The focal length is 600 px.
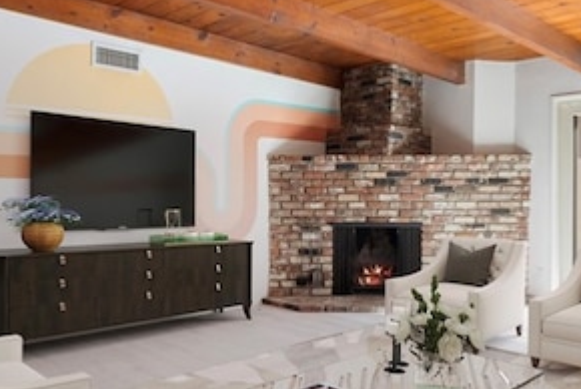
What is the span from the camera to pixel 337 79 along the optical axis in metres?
6.87

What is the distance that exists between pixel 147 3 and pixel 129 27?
1.17ft

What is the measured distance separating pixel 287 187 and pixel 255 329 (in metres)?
1.77

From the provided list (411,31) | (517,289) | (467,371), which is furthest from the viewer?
(411,31)

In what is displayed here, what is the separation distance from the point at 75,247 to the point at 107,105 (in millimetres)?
1241

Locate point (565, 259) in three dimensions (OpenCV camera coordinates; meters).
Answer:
(2.81, 0.66, 5.77)

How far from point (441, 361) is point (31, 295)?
2976mm

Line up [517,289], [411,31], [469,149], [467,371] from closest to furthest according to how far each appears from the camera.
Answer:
[467,371]
[517,289]
[411,31]
[469,149]

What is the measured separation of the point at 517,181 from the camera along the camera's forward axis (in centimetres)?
585

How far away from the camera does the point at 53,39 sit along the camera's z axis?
491cm

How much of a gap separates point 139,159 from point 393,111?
2.62 m

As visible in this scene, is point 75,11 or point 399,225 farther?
point 399,225

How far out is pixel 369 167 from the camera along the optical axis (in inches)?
243

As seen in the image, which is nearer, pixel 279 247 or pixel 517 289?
pixel 517 289

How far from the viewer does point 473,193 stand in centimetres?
597

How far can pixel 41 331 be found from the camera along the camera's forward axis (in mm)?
4341

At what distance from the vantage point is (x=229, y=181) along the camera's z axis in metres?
5.97

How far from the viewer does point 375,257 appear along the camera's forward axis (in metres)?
6.38

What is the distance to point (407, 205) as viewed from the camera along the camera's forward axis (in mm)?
6096

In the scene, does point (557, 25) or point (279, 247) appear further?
point (279, 247)

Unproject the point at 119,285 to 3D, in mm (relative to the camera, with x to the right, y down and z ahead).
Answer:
(-1244, 688, 4711)

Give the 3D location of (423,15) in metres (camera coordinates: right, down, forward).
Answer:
(1.11, -1.46, 4.84)

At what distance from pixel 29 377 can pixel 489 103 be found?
5.11 m
